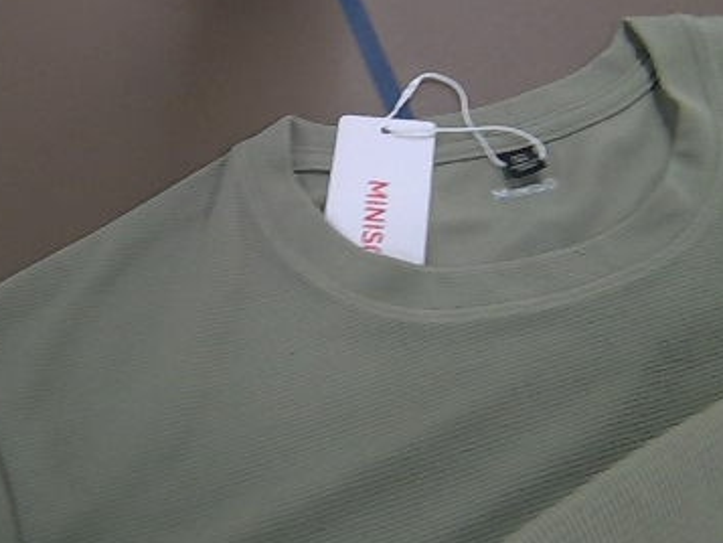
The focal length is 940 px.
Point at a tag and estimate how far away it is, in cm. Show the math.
Location: (379, 185)
Edge pixels: (331, 183), (430, 193)
Apparent span = sqrt((430 - 331)^2 + (193 - 183)^2) = 100 px
True span ≈ 4.0 cm
Depth = focal length * true span / apparent span = 940 * 4.0 / 100 = 37.6 cm
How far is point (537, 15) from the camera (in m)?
0.428
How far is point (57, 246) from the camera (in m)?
0.383
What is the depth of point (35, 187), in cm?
39.8
